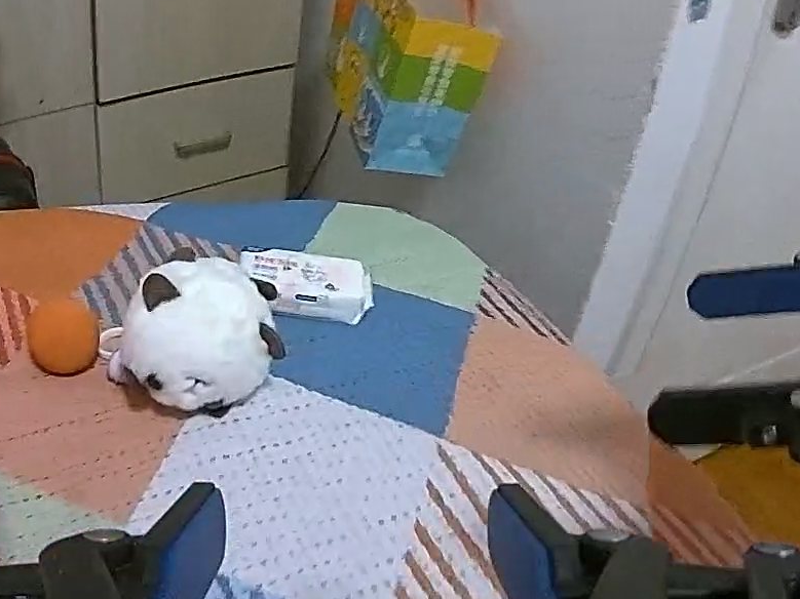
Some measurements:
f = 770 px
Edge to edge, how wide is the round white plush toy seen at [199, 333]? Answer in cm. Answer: 7.4
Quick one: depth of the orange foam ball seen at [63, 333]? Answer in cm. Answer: 38.5
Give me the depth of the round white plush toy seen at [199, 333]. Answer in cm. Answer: 35.0
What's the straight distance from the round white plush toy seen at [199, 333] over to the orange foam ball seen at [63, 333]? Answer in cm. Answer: 8.9
